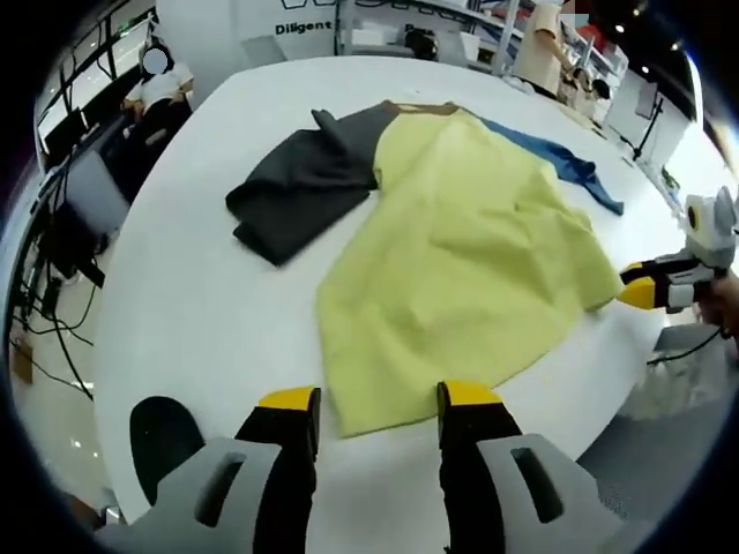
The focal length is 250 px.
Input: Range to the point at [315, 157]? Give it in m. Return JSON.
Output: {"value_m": 0.218}
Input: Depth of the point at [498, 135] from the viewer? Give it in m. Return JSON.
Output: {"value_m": 0.304}
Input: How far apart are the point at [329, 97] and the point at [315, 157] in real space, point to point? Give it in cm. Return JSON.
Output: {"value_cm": 23.3}
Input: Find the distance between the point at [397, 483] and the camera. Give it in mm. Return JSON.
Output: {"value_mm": 99}
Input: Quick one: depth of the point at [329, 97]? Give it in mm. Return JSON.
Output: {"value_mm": 342}
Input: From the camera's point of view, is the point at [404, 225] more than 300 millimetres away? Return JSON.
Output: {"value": false}
